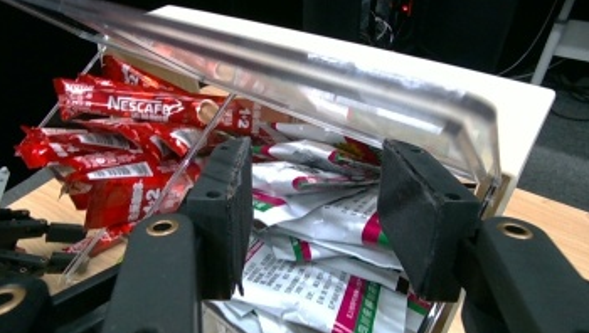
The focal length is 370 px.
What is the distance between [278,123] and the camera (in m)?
0.201

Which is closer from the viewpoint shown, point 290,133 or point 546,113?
point 546,113

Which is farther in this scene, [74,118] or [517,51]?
[517,51]

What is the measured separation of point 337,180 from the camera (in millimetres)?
164

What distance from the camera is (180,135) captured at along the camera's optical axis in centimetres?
18.3

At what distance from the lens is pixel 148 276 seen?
0.058 meters

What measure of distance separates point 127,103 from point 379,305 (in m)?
0.185

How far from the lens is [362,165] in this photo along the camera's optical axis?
170 millimetres

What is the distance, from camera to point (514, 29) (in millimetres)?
1636

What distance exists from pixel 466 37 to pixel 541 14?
0.408 m

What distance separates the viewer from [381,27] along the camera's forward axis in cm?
178.1

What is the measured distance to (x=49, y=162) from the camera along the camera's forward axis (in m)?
0.200

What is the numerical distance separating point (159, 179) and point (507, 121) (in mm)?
155

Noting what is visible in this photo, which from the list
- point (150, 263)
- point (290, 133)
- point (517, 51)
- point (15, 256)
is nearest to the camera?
point (150, 263)

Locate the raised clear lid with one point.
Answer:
(268, 63)

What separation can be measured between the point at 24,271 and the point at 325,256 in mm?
346

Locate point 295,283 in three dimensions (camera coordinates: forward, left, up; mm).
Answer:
(150, 0, -47)

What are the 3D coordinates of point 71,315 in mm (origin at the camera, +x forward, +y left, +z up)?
(62, 38, -26)
